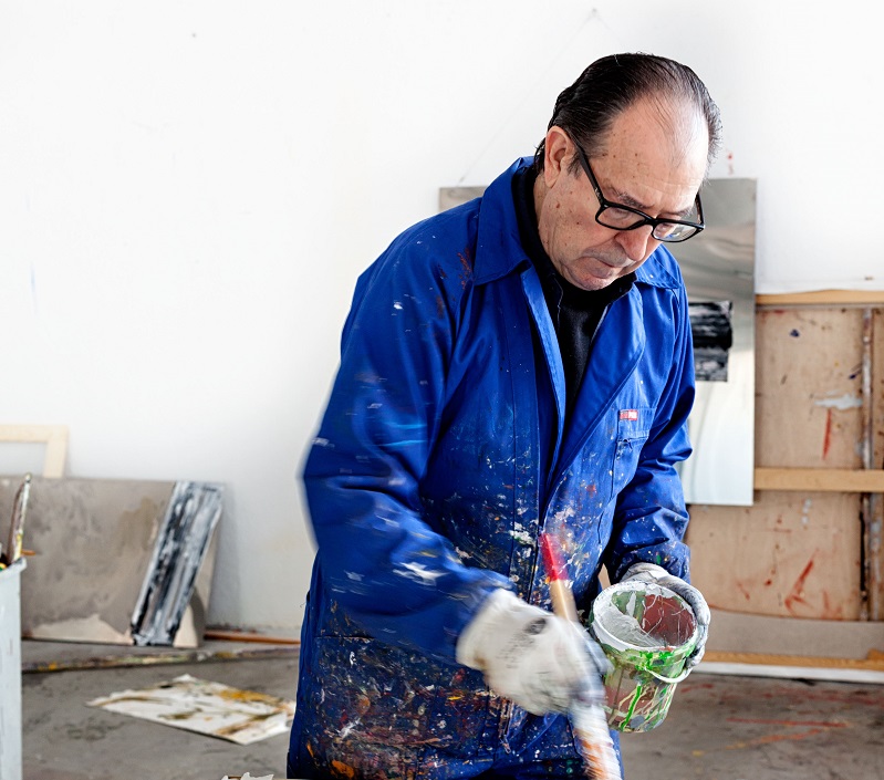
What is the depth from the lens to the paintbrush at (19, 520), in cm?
243.4
